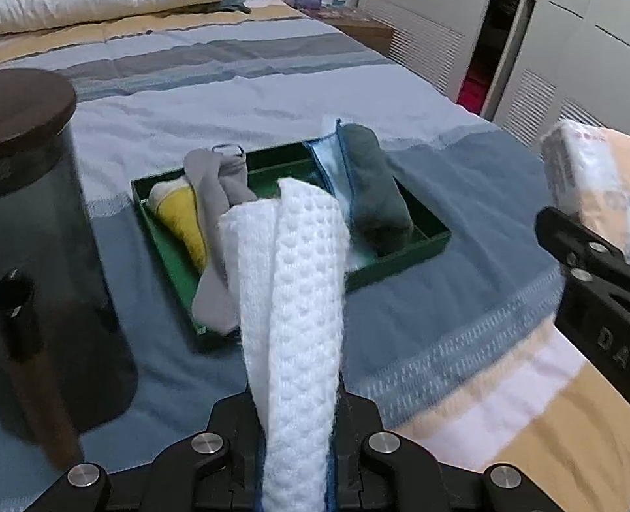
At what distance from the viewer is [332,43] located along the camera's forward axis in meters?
0.944

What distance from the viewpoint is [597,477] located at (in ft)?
0.919

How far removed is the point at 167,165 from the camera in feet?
1.539

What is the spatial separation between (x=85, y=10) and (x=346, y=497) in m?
1.252

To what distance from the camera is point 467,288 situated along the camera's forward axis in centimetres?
41.5

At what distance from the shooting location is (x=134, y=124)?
1.724 feet

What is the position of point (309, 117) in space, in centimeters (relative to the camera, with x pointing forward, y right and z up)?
(61.3, -0.7, 21.6)

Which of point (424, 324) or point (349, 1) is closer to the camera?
point (424, 324)

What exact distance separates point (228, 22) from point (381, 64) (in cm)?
45.5

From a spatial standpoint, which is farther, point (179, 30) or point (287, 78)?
point (179, 30)

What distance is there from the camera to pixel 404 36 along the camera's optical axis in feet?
5.139

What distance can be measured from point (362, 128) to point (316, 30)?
75.3cm

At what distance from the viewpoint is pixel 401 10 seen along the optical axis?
1.519 metres

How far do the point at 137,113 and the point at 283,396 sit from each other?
0.582 m

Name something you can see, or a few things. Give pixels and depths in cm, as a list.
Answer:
- grey cloth (375, 189): 40.0 cm
- tray (424, 251): 41.8 cm
- white cloth (297, 320): 9.8 cm

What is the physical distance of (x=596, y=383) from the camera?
14.04 inches

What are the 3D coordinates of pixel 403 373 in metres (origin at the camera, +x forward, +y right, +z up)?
(0.331, 0.076, -0.099)

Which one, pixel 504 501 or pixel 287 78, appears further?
pixel 287 78
